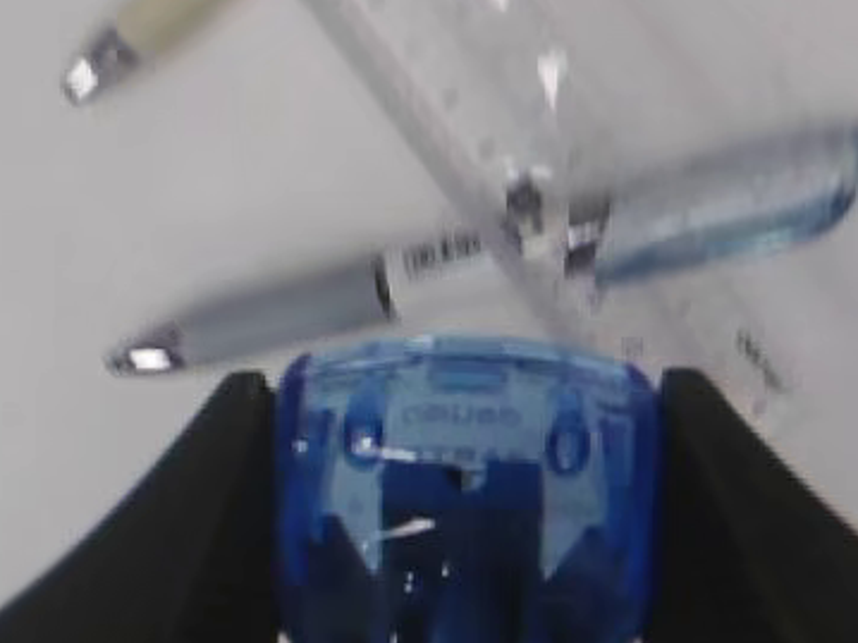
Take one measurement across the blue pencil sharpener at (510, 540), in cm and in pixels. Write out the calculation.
Real span: about 3.4 cm
Endpoints: (278, 540), (653, 540)
Span in the image = 653 - 278 = 375 px
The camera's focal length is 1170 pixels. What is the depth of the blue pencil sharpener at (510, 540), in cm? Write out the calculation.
Depth = focal length * real span / span in the image = 1170 * 3.4 / 375 = 10.6 cm
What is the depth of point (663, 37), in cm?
20.3
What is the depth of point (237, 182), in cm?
21.7
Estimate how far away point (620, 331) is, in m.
0.200
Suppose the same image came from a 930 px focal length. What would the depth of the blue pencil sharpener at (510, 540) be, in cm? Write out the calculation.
Depth = focal length * real span / span in the image = 930 * 3.4 / 375 = 8.4 cm
